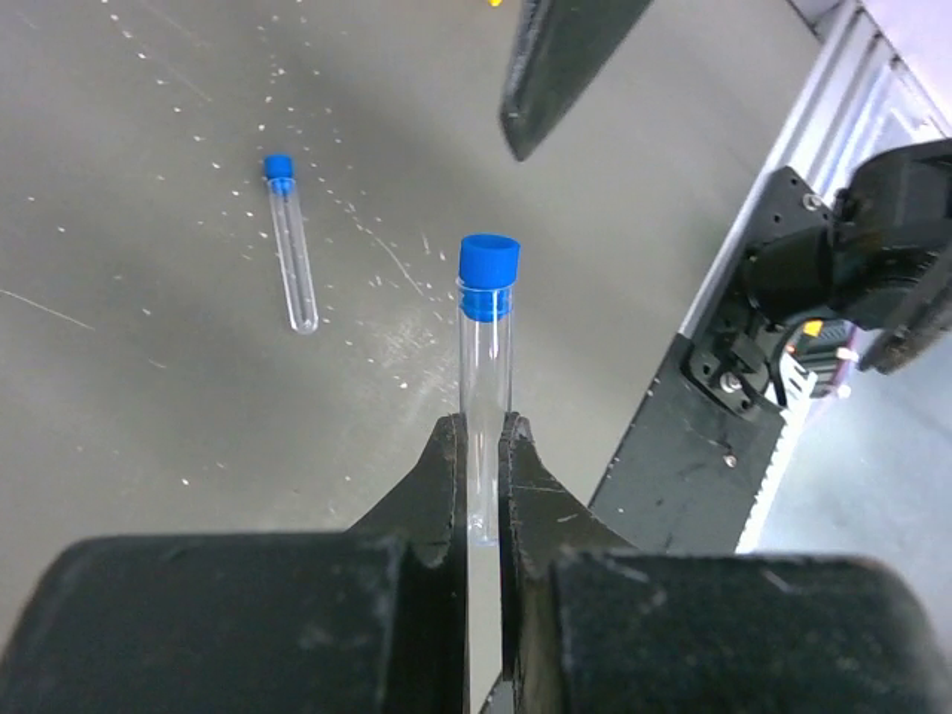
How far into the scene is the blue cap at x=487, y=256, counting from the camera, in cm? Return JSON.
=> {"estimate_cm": 12}
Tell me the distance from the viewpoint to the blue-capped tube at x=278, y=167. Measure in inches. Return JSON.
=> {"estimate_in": 11}
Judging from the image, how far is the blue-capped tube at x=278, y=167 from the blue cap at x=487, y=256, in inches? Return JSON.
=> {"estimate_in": 8}
